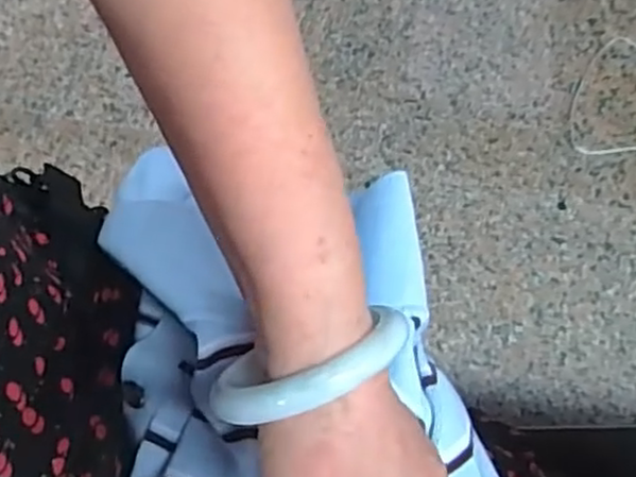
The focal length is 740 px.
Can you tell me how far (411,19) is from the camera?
1139 millimetres

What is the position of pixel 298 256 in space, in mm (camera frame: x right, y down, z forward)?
(-6, 5, 224)

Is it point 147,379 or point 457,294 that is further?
point 457,294

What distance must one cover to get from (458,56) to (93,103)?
557mm

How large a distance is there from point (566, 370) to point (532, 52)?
468 mm

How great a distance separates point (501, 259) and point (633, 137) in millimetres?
264

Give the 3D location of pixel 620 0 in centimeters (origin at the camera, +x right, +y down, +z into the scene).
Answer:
(45.4, -35.7, 111.8)

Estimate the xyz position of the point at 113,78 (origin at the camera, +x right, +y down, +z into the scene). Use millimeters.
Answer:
(-315, -246, 1138)

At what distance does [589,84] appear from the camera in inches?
43.24

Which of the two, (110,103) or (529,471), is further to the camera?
(110,103)

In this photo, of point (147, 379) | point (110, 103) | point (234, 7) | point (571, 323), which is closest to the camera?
point (234, 7)

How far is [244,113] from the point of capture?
22.4 centimetres

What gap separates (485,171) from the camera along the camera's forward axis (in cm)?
107.4

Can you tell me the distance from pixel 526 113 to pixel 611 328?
329 millimetres

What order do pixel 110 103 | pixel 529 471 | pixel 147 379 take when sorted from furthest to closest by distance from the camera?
pixel 110 103
pixel 529 471
pixel 147 379

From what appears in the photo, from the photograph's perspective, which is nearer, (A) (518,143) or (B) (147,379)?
(B) (147,379)

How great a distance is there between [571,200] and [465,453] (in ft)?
2.602

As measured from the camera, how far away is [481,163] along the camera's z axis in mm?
1076

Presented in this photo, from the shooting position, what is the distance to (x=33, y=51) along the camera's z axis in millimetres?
1153

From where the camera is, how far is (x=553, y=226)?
3.437 feet

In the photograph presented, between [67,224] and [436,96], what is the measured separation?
77.3 centimetres

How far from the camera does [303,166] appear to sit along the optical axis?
0.226m

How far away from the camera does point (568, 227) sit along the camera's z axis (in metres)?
1.045
